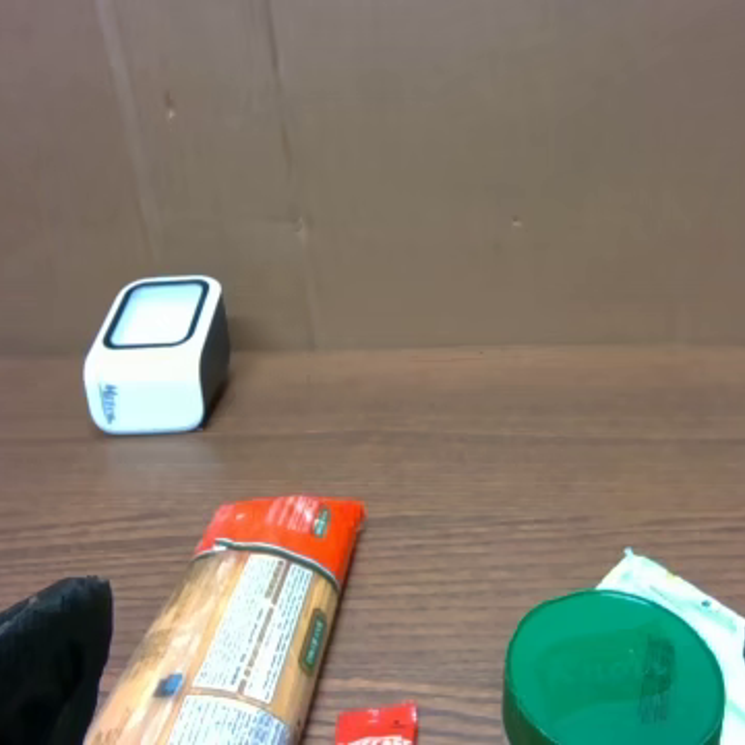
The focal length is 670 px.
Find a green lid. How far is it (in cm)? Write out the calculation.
Location: (611, 671)
Endpoints: (505, 667), (717, 667)
Size in pixels = 717 - 505 = 212 px
Actual size ≈ 6.2 cm
Distance = focal length × actual size / size in pixels = 670 × 6.2 / 212 = 19.6 cm
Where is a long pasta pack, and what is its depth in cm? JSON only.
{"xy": [216, 683], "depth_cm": 26.2}
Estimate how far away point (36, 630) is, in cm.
7.9
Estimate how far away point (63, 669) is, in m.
0.085
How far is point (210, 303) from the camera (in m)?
0.545
